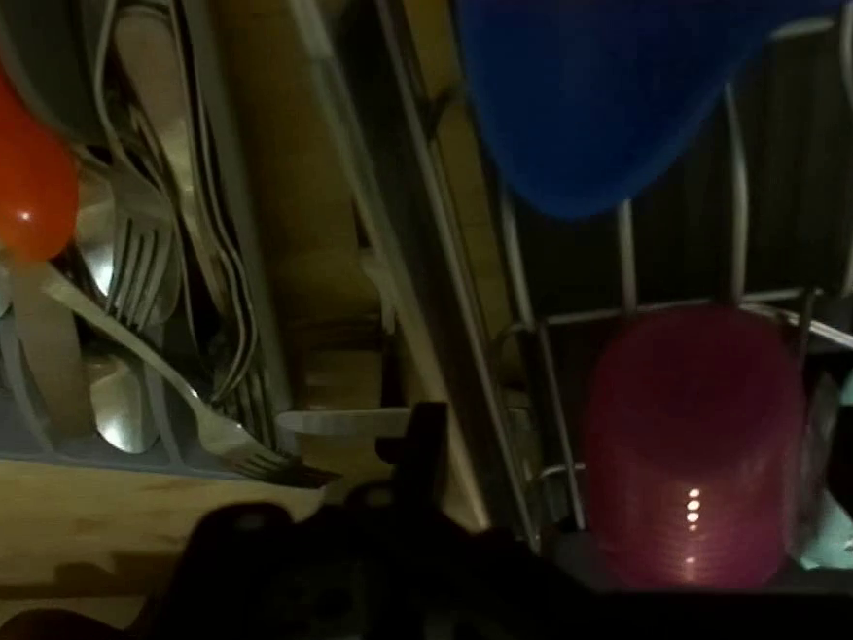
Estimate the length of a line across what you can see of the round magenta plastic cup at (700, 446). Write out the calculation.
Physical span ≈ 6.1 cm
Edges: (582, 446), (801, 446)
Span in the image = 801 - 582 = 219 px
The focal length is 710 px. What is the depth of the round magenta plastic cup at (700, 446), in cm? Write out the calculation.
Distance = focal length * physical span / span in the image = 710 * 6.1 / 219 = 19.8 cm
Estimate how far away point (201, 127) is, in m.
0.241
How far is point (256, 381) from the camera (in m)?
0.310
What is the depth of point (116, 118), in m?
0.245
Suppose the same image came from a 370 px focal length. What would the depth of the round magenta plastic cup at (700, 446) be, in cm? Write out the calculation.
Distance = focal length * physical span / span in the image = 370 * 6.1 / 219 = 10.3 cm
